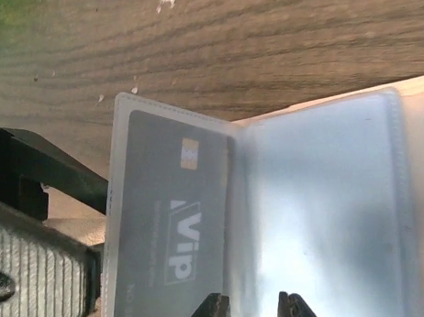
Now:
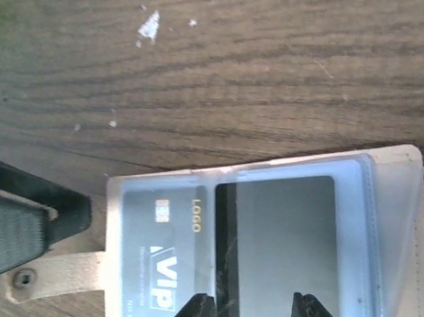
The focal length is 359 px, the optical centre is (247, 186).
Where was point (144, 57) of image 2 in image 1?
[164, 21]
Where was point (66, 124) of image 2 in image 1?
[91, 96]
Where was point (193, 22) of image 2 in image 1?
out of view
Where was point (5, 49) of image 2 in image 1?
[36, 31]
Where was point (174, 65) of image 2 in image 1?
[194, 25]
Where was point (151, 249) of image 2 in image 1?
[171, 205]
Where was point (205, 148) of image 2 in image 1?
[224, 104]
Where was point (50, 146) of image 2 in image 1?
[77, 119]
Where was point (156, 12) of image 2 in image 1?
out of view
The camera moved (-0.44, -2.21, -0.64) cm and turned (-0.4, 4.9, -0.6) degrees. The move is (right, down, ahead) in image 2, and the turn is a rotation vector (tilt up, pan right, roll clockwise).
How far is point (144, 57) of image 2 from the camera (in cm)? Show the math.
Same point in image 1: (164, 21)
Lens distortion: small
Corrected for the turn = (164, 21) rotated by (0.4, -4.9, 0.6) degrees = (132, 13)
Parallax in y = 13 - 57 = -44 px
Pixels from centre = 13 - 186 = -173 px
Depth = (focal length · move down - pixels from centre · move ahead) / parallax = (359 · (-2.21) - (-173) · (-0.64)) / (-44) = (-793.39 - 110.72) / (-44) = -904.11 / (-44) = 20.5 cm
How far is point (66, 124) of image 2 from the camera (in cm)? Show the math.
Same point in image 1: (91, 96)
Lens distortion: small
Corrected for the turn = (91, 96) rotated by (0.4, -4.9, 0.6) degrees = (54, 88)
Parallax in y = 88 - 124 = -36 px
Pixels from centre = 88 - 186 = -98 px
Depth = (focal length · move down - pixels from centre · move ahead) / parallax = (359 · (-2.21) - (-98) · (-0.64)) / (-36) = (-793.39 - 62.72) / (-36) = -856.11 / (-36) = 23.8 cm
